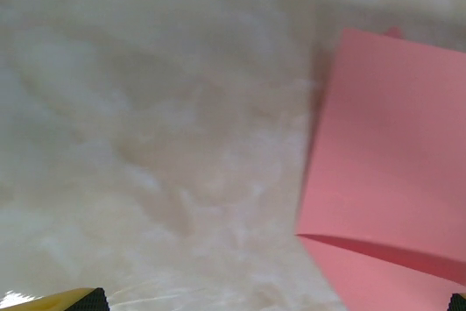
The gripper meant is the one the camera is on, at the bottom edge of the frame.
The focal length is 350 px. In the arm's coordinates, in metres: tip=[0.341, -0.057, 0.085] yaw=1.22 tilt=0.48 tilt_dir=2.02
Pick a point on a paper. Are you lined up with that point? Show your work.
Paper: pixel (427, 130)
Spot straight below the gripper: (224, 238)
Gap right in the image ~ 0.090 m
Gap up in the image ~ 0.050 m
Image right, in the arm's axes = (cos(yaw), sin(yaw)) = (cos(1.22), sin(1.22)) = (0.344, 0.939)
Image up, in the arm's axes = (-sin(yaw), cos(yaw)) = (-0.939, 0.344)
Move = gap right * image right + gap up * image up = 0.090 * (0.344, 0.939) + 0.050 * (-0.939, 0.344) = (-0.016, 0.102) m
Goal = tip + move = (0.341, -0.057) + (-0.016, 0.102) = (0.325, 0.045) m
Distance to move = sqrt((-0.016)**2 + 0.102**2) = 0.103 m
Lined up (within 0.02 m)? 0.103 >= 0.02, so no
